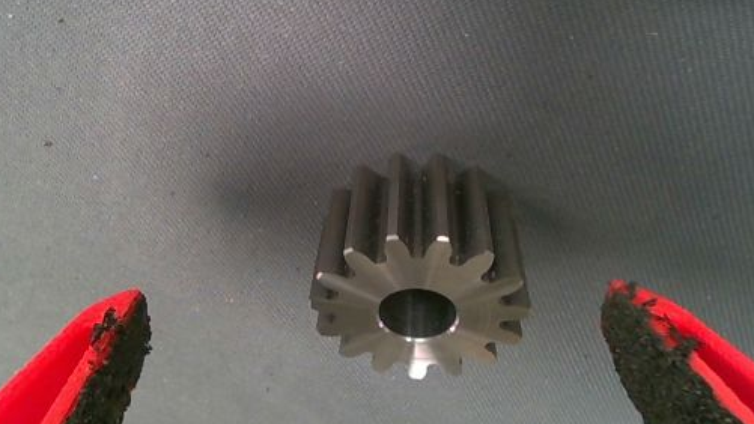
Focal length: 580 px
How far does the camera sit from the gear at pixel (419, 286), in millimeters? about 105 mm
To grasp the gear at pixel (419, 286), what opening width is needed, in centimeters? about 3.9 cm
